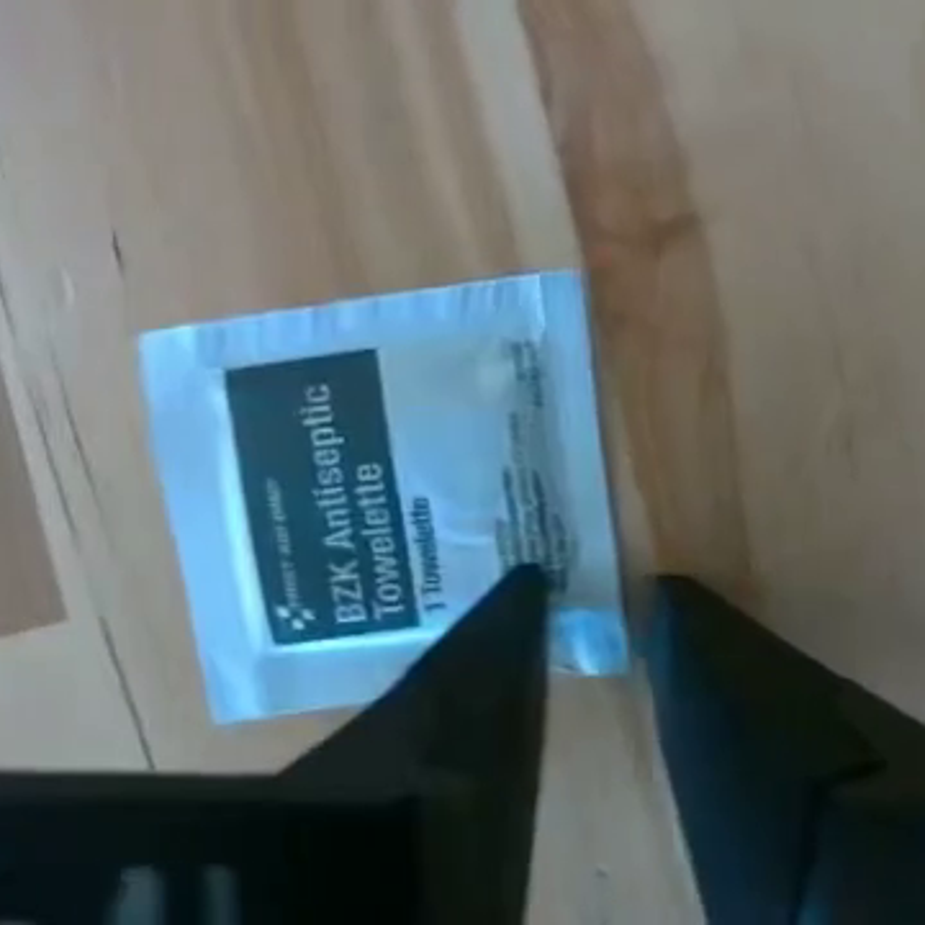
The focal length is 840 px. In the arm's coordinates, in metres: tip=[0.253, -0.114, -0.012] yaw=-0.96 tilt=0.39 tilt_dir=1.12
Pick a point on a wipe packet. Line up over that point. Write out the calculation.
Wipe packet: pixel (378, 450)
Going straight down, the gripper lands at: (613, 614)
Gap right in the picture: about -0.025 m
Gap up in the picture: about 0.021 m
Picture right, in the arm's axes = (cos(yaw), sin(yaw)) = (cos(-0.96), sin(-0.96)) = (0.574, -0.819)
Picture up, in the arm's axes = (-sin(yaw), cos(yaw)) = (0.819, 0.574)
Move = gap right * picture right + gap up * picture up = -0.025 * (0.574, -0.819) + 0.021 * (0.819, 0.574) = (0.003, 0.033) m
New position = tip + move = (0.253, -0.114) + (0.003, 0.033) = (0.256, -0.081) m
Distance to move = sqrt(0.003^2 + 0.033^2) = 0.033 m
Lined up before moving (within 0.02 m)? 0.033 >= 0.02, so no
